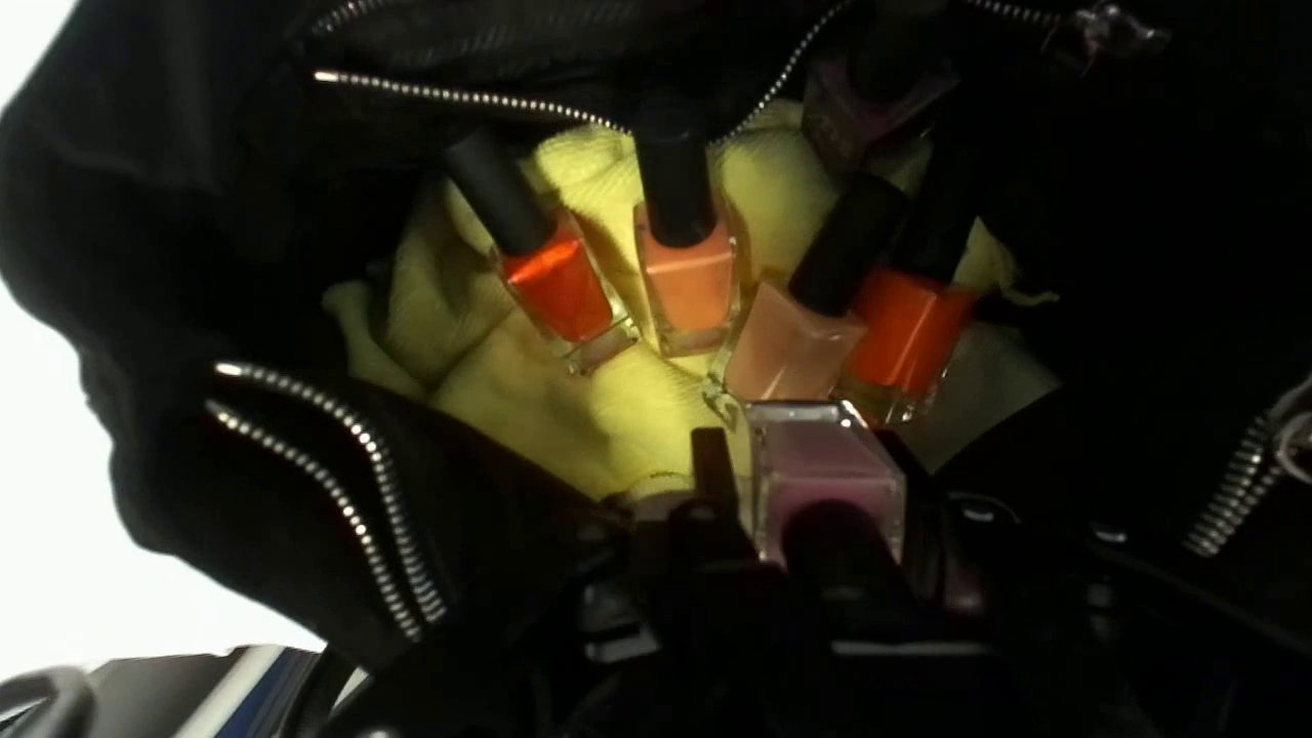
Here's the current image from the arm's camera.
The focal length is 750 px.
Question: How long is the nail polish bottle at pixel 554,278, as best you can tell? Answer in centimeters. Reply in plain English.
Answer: I'd guess 8 centimetres.

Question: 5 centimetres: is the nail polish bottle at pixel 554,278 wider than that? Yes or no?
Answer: no

